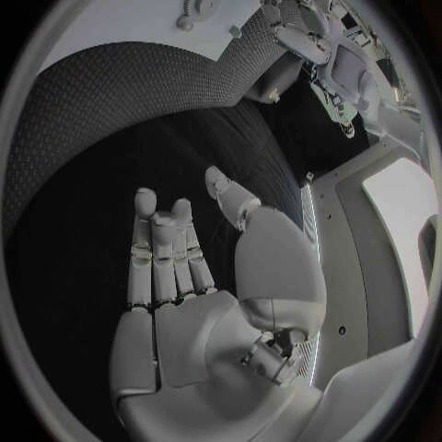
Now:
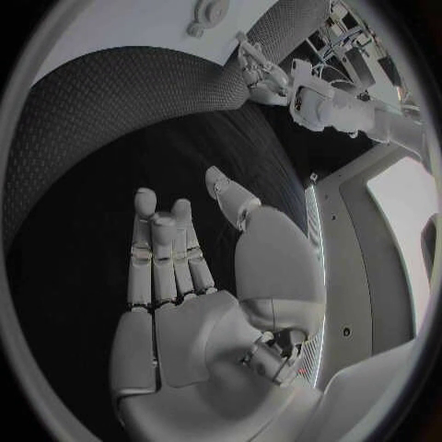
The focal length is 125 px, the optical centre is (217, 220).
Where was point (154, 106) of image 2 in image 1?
[148, 102]
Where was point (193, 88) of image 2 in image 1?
[188, 85]
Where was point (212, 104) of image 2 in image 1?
[207, 101]
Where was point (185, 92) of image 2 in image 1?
[180, 88]
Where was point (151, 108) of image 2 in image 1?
[145, 104]
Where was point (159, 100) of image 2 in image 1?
[154, 96]
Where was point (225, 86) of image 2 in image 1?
[220, 83]
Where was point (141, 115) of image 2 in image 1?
[135, 111]
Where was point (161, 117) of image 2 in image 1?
[156, 113]
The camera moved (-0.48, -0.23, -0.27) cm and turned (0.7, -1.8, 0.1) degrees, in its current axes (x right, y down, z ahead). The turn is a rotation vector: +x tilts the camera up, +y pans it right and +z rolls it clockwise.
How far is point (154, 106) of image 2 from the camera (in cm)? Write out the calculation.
In image 1: (148, 102)
Lens distortion: too large to triangulate
Depth by eye ≈ 20.0 cm
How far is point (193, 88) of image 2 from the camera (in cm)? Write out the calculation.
In image 1: (188, 85)
Lens distortion: too large to triangulate
Depth by eye ≈ 24.6 cm
